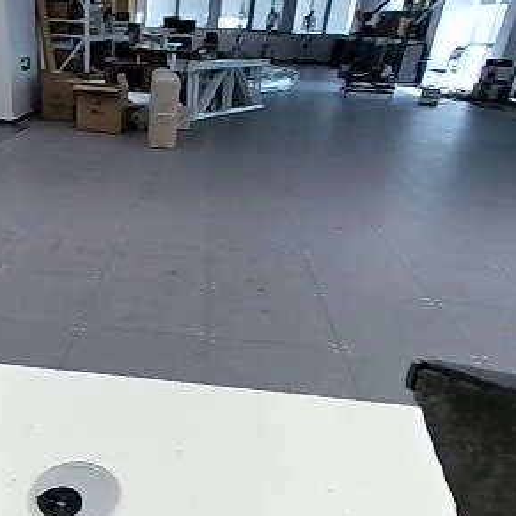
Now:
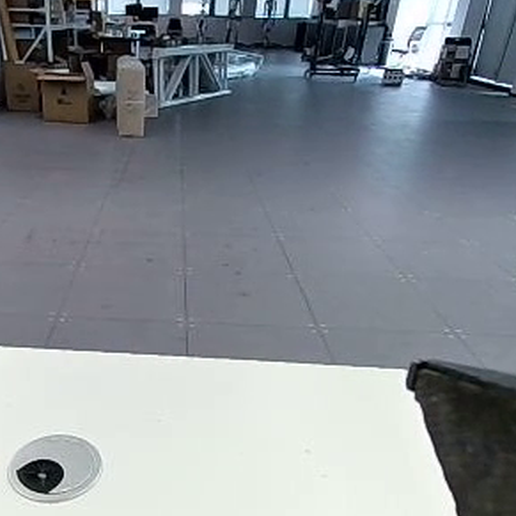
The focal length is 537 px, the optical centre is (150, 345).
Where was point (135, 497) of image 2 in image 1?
out of view
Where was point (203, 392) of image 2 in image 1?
[222, 425]
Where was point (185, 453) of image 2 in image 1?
[201, 487]
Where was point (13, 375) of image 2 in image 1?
[35, 396]
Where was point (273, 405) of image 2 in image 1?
[292, 442]
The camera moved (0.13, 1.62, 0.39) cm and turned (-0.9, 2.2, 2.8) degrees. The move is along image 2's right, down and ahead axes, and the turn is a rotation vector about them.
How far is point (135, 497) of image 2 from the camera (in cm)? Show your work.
Same point in image 1: out of view, so can't triangulate
Depth ≈ 32.2 cm
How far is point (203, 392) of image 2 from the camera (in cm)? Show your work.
Same point in image 1: (222, 425)
Lens distortion: small
Corrected for the turn = (222, 425) rotated by (0.9, -2.2, -2.8) degrees = (205, 413)
Parallax in y = 413 - 392 = 21 px
Pixels from centre = 413 - 345 = 68 px
Depth = (focal length × move down - pixels from centre × move ahead) / parallax = (537 × 1.62 - 68 × 0.39) / 21 = (869.94 - 26.52) / 21 = 843.42 / 21 = 40.2 cm
